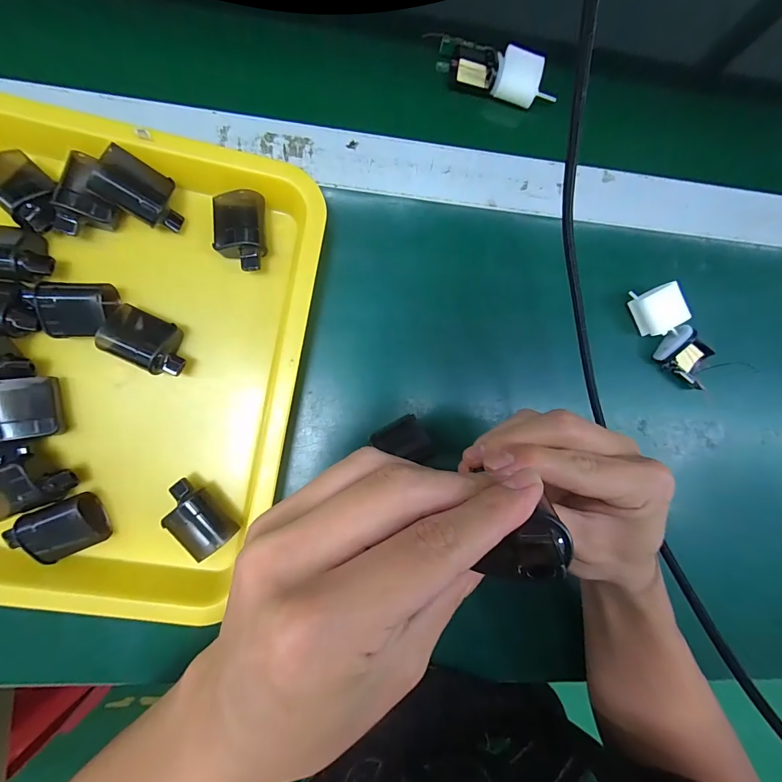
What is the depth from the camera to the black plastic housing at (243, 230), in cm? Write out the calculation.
Edge pixels: (244, 189), (244, 271)
Actual size parallel to the image plane ≈ 6.2 cm
Size in pixels = 271 - 189 = 82 px
Focal length ≈ 370 px
Distance from the camera = focal length * actual size / size in pixels = 370 * 6.2 / 82 = 28.0 cm
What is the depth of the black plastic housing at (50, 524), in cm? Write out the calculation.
Edge pixels: (7, 544), (103, 506)
Actual size parallel to the image plane ≈ 7.2 cm
Size in pixels = sqrt((103 - 7)^2 + (544 - 506)^2) = 103 px
Distance from the camera = focal length * actual size / size in pixels = 370 * 7.2 / 103 = 25.9 cm
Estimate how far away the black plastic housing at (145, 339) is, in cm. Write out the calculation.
Edge pixels: (100, 326), (185, 367)
Actual size parallel to the image plane ≈ 6.8 cm
Size in pixels = sqrt((185 - 100)^2 + (367 - 326)^2) = 94 px
Distance from the camera = focal length * actual size / size in pixels = 370 * 6.8 / 94 = 26.8 cm
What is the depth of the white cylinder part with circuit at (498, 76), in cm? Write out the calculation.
Edge pixels: (422, 37), (542, 79)
Actual size parallel to the image plane ≈ 10.8 cm
Size in pixels = sqrt((542 - 422)^2 + (79 - 37)^2) = 127 px
Distance from the camera = focal length * actual size / size in pixels = 370 * 10.8 / 127 = 31.5 cm
